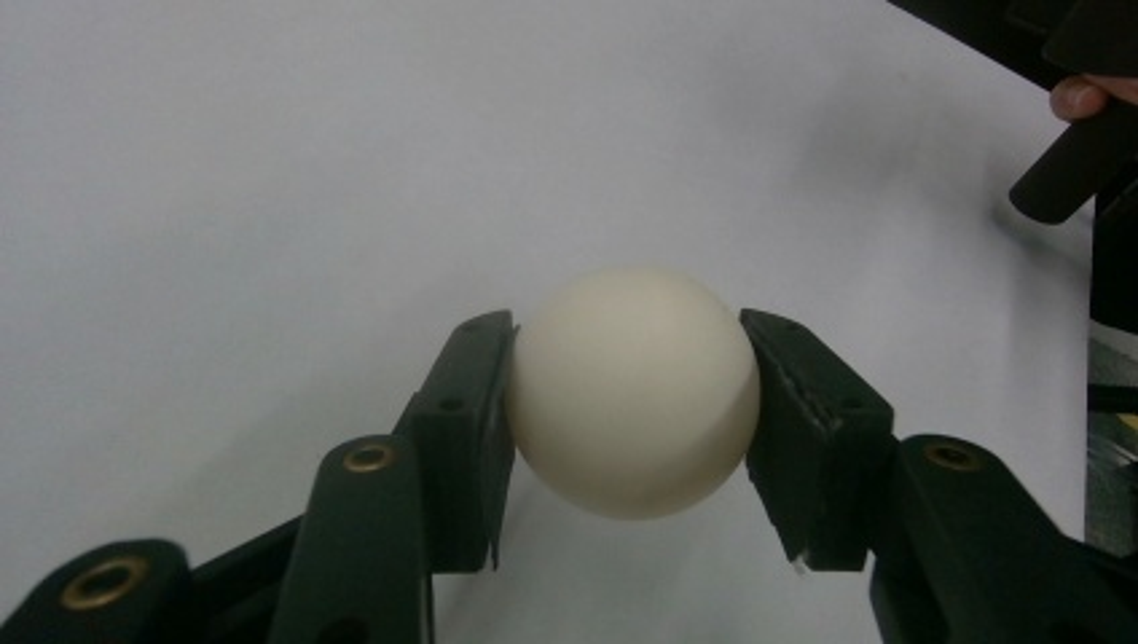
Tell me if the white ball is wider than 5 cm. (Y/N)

N

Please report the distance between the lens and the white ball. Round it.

7 cm

